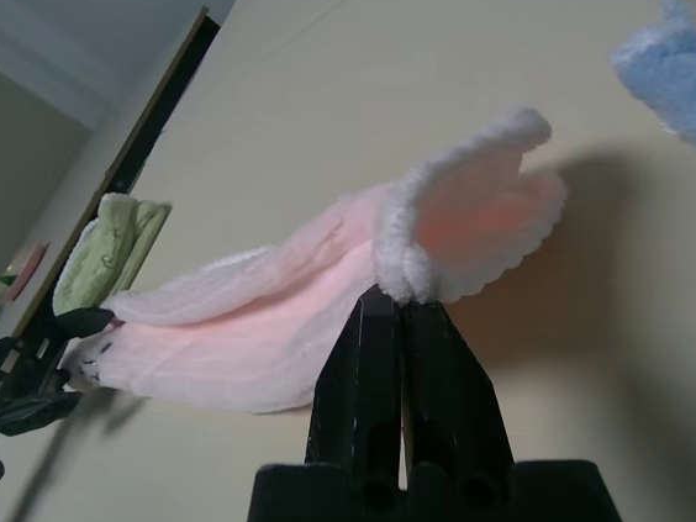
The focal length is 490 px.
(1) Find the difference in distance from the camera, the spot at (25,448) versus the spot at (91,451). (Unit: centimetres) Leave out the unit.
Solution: 14
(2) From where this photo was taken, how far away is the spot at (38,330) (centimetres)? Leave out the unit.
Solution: 43
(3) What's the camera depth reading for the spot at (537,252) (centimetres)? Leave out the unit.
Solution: 19
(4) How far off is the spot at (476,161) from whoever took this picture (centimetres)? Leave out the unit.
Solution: 14
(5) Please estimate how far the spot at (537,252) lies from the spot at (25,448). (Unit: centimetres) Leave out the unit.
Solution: 61
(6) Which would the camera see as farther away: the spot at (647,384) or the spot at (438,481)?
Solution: spot at (647,384)
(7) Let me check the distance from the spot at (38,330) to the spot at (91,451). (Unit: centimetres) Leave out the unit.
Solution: 12
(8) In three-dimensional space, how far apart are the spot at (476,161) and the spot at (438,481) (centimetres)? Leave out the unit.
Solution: 10
